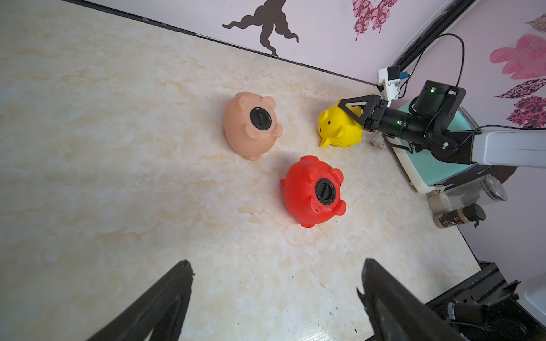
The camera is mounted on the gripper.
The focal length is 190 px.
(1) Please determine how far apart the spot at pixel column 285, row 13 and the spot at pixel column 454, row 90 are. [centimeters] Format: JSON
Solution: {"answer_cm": 47.5}
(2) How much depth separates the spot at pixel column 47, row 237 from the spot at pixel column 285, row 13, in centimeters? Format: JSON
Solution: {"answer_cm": 33.7}
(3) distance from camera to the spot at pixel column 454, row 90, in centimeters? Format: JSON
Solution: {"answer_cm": 37.2}
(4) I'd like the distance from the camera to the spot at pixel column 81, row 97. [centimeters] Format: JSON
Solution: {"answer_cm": 33.2}
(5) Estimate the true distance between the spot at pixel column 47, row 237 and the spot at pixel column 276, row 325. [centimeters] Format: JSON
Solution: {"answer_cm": 32.6}
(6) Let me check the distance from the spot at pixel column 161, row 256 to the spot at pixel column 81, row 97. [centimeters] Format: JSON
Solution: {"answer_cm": 29.6}
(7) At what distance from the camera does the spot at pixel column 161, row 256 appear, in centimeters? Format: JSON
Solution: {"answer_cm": 27.6}
